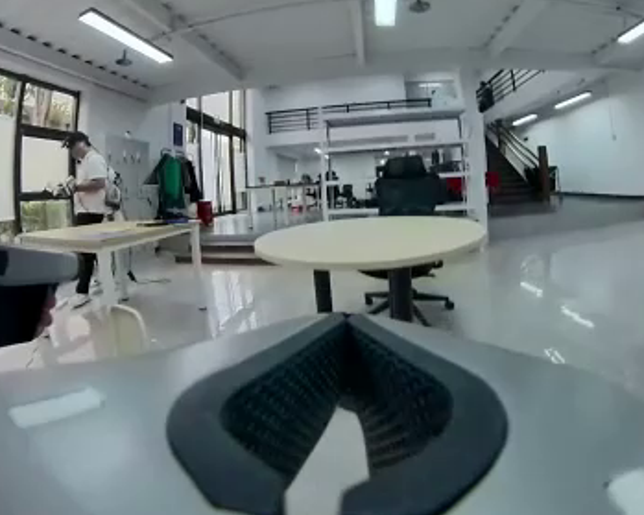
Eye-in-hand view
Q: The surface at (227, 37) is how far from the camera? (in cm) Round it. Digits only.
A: 257
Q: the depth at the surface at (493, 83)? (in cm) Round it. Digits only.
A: 394
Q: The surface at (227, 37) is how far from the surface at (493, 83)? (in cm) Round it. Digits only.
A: 469
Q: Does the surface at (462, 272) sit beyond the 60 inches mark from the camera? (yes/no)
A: yes
